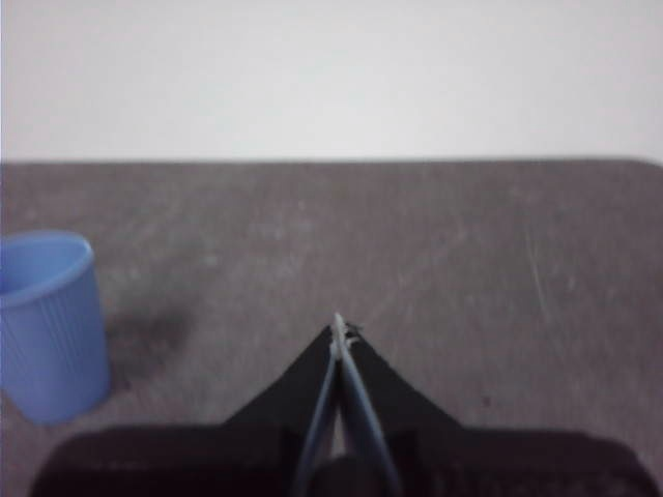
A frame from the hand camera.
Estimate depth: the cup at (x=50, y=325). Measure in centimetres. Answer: 26.2 cm.
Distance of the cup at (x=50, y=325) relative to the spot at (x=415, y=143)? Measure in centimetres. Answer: 59.4 cm.
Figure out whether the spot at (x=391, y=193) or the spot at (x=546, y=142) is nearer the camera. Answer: The spot at (x=391, y=193).
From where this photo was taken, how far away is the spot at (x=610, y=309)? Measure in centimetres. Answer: 39.3 cm.
